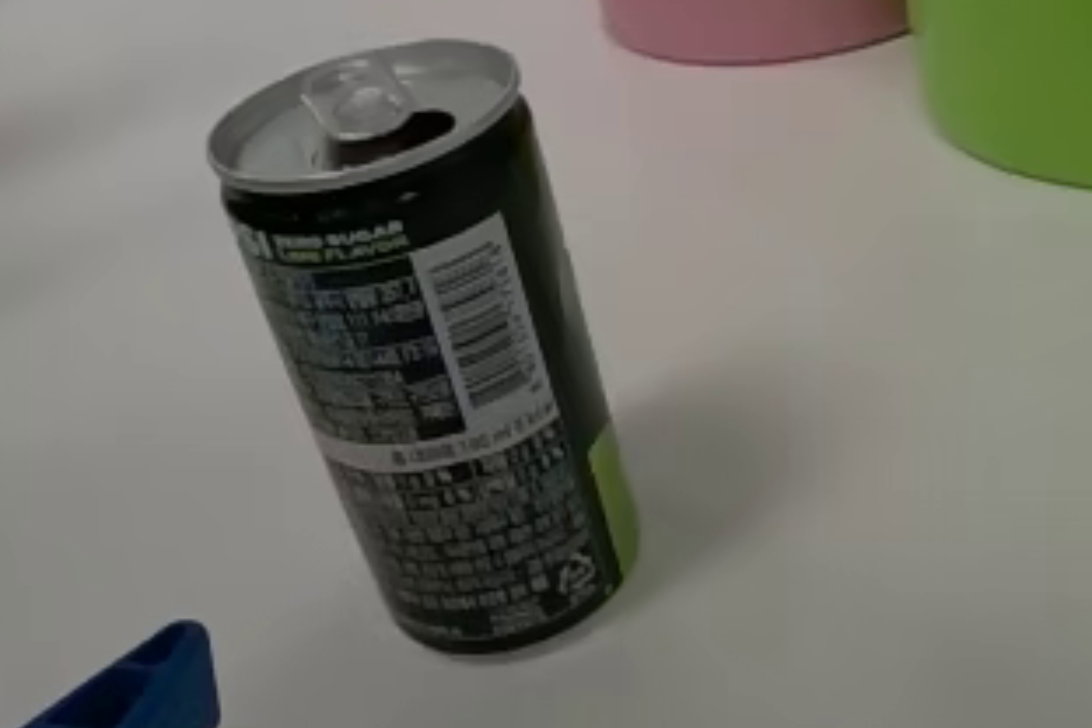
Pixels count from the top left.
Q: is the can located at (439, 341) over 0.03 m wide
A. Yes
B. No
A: A
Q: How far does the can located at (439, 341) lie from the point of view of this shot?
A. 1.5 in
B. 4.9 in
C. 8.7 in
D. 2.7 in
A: C
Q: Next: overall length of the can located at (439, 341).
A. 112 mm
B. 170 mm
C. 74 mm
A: A
